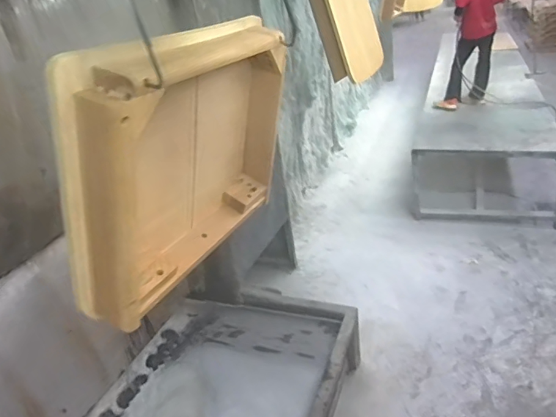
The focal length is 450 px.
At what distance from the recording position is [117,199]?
506 mm

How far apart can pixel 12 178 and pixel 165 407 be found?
4.285 feet

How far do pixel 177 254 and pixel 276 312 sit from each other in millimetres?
1967

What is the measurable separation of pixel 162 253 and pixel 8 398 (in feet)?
4.780

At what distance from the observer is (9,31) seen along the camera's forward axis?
1.306 meters

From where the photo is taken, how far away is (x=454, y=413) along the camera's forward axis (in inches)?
91.47

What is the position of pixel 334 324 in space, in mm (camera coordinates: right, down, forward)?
(304, 610, 2461)

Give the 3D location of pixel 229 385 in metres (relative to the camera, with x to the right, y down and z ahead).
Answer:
(-0.230, 0.830, 2.221)

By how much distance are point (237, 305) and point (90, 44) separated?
1697 mm

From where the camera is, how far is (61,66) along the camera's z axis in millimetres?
448

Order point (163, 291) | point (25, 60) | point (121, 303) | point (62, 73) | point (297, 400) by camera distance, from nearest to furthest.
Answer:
1. point (62, 73)
2. point (121, 303)
3. point (163, 291)
4. point (25, 60)
5. point (297, 400)

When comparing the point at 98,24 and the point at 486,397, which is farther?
the point at 486,397

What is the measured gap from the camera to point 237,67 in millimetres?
724

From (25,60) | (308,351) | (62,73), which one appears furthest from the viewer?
(308,351)

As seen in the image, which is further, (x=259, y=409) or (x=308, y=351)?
(x=308, y=351)

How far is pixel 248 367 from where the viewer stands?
7.539ft

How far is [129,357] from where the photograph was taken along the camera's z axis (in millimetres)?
2191

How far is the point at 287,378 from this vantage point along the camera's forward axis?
7.258ft

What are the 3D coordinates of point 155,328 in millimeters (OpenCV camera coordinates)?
(-621, 594, 2342)

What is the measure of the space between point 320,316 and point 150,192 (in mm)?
2041

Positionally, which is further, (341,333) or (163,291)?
(341,333)

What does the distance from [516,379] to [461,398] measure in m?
0.342

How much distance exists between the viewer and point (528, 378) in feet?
8.028
